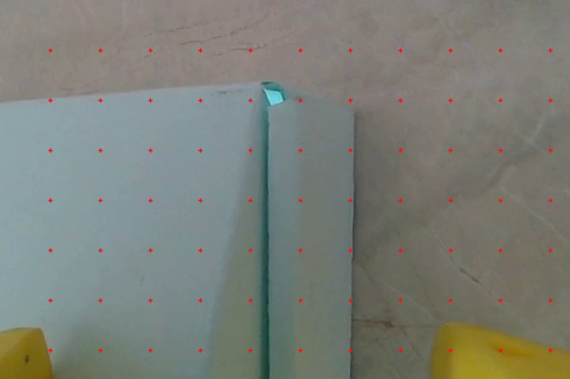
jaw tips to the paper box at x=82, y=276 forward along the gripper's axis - 1.4 centimeters.
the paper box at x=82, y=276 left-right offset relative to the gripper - 3.2 centimeters left.
